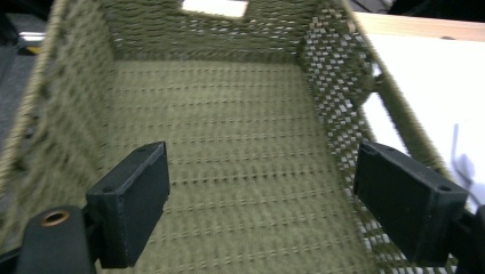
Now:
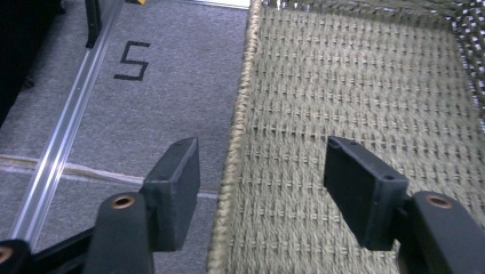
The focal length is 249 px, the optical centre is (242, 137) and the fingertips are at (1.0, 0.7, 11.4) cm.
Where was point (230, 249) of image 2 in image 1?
out of view
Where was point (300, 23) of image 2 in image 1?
[161, 72]
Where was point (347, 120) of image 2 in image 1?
[209, 160]
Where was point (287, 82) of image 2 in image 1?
[148, 133]
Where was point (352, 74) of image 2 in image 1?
[214, 114]
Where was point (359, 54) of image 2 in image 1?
[219, 94]
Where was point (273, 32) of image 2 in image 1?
[134, 85]
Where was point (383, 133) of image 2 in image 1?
[245, 165]
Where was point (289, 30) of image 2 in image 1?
[150, 80]
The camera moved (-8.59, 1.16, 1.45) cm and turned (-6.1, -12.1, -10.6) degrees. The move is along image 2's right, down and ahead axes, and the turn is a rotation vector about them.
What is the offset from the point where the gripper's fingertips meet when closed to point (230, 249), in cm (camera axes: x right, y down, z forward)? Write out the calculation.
Same point in image 1: out of view, so can't triangulate
Depth by eye ≈ 19.7 cm
Right of the camera = (x - centre x) * depth / focal length = (230 - 242) * 19.7 / 249 = -0.9 cm
Down from the camera = (y - centre y) * depth / focal length = (249 - 137) * 19.7 / 249 = 8.9 cm
From the fingertips = (right, down, depth) - fingertips = (-0.9, 8.9, 19.7) - (1.0, 0.7, 11.4) = (-1.9, 8.2, 8.3) cm
If I closed now, would that point be between the fingertips? no
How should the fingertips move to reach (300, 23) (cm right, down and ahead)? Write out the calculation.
Same point in image 1: (161, 72)
Lens distortion: small
Corrected for the turn = (161, 72) rotated by (6.1, 12.1, 10.6) degrees = (230, 37)
Parallax in x = 230 - 300 = -70 px
Pixels from centre = 230 - 242 = -12 px
Depth = (focal length * move right - pixels from centre * move ahead) / parallax = (249 * (-8.59) - (-12) * 1.45) / (-70) = (-2138.91 - (-17.4)) / (-70) = -2121.51 / (-70) = 30.3 cm
Right of the camera = (x - centre x) * depth / focal length = (300 - 242) * 30.3 / 249 = 7.1 cm
Down from the camera = (y - centre y) * depth / focal length = (23 - 137) * 30.3 / 249 = -13.9 cm
From the fingertips = (right, down, depth) - fingertips = (7.1, -13.9, 30.3) - (1.0, 0.7, 11.4) = (6.1, -14.6, 18.9) cm
If I closed now, would that point be between the fingertips? no
